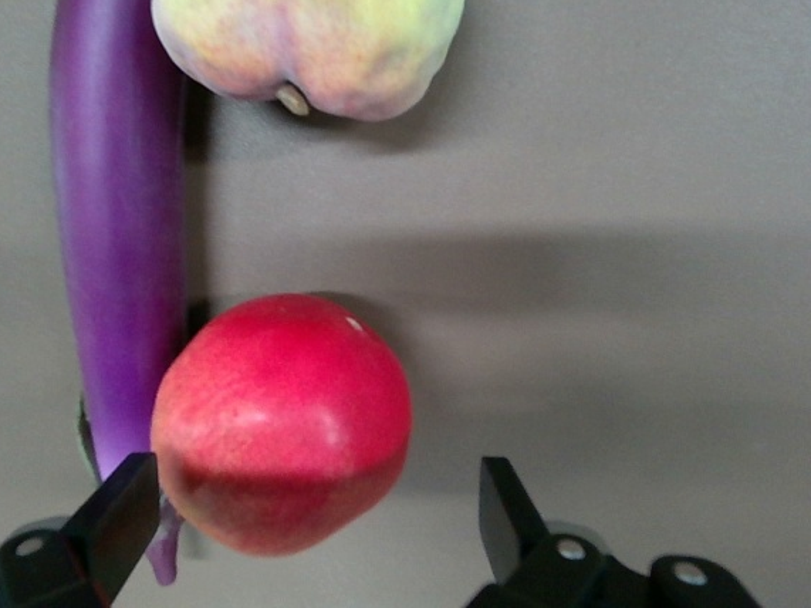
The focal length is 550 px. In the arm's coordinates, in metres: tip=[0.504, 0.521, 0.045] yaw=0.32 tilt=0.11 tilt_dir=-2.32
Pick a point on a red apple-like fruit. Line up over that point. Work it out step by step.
Red apple-like fruit: pixel (281, 415)
Spot straight below the gripper: (323, 469)
Gap right in the picture ≈ -0.009 m
Gap up in the picture ≈ 0.023 m
Picture right, in the arm's axes = (cos(yaw), sin(yaw)) = (cos(0.32), sin(0.32)) = (0.949, 0.315)
Picture up, in the arm's axes = (-sin(yaw), cos(yaw)) = (-0.315, 0.949)
Move = gap right × picture right + gap up × picture up = -0.009 × (0.949, 0.315) + 0.023 × (-0.315, 0.949) = (-0.016, 0.019) m
New position = tip + move = (0.504, 0.521) + (-0.016, 0.019) = (0.488, 0.540) m
Length of the move = √((-0.016)² + 0.019²) = 0.025 m
Lined up before the move (within 0.02 m)? 0.025 ≥ 0.02, so no
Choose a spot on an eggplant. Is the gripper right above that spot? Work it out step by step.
Eggplant: pixel (117, 210)
Spot straight below the gripper: (323, 469)
Gap right in the picture ≈ -0.064 m
Gap up in the picture ≈ 0.077 m
Picture right, in the arm's axes = (cos(yaw), sin(yaw)) = (cos(0.32), sin(0.32)) = (0.949, 0.315)
Picture up, in the arm's axes = (-sin(yaw), cos(yaw)) = (-0.315, 0.949)
Move = gap right × picture right + gap up × picture up = -0.064 × (0.949, 0.315) + 0.077 × (-0.315, 0.949) = (-0.085, 0.053) m
New position = tip + move = (0.504, 0.521) + (-0.085, 0.053) = (0.419, 0.574) m
Length of the move = √((-0.085)² + 0.053²) = 0.100 m
Lined up (within 0.02 m)? 0.100 ≥ 0.02, so no
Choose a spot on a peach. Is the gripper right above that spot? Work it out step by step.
Peach: pixel (310, 12)
Spot straight below the gripper: (323, 469)
Gap right in the picture ≈ 0.004 m
Gap up in the picture ≈ 0.122 m
Picture right, in the arm's axes = (cos(yaw), sin(yaw)) = (cos(0.32), sin(0.32)) = (0.949, 0.315)
Picture up, in the arm's axes = (-sin(yaw), cos(yaw)) = (-0.315, 0.949)
Move = gap right × picture right + gap up × picture up = 0.004 × (0.949, 0.315) + 0.122 × (-0.315, 0.949) = (-0.035, 0.117) m
New position = tip + move = (0.504, 0.521) + (-0.035, 0.117) = (0.469, 0.638) m
Length of the move = √((-0.035)² + 0.117²) = 0.122 m
Lined up (within 0.02 m)? 0.122 ≥ 0.02, so no
